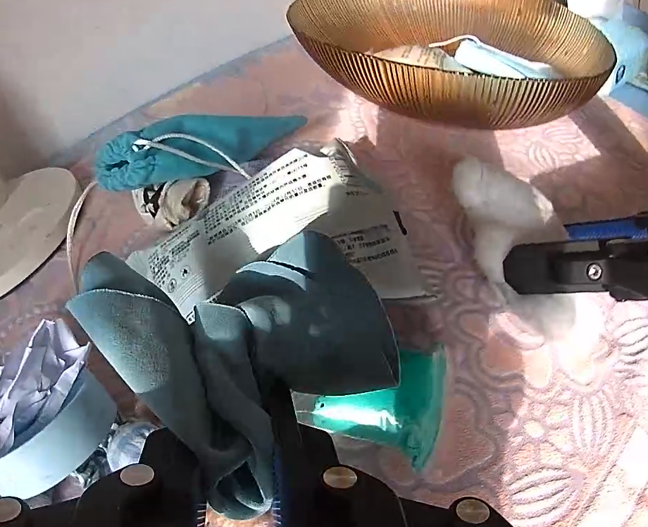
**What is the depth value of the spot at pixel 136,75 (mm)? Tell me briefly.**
Close to 383 millimeters.

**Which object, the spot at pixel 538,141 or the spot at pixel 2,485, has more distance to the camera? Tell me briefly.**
That's the spot at pixel 538,141.

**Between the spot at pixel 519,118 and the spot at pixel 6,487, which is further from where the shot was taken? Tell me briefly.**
That would be the spot at pixel 519,118.

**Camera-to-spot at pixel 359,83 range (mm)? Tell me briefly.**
Close to 265 millimeters.

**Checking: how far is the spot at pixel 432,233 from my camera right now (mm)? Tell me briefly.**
The depth is 238 millimeters.

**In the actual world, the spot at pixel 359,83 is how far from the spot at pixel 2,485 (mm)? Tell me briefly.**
My estimate is 290 millimeters.

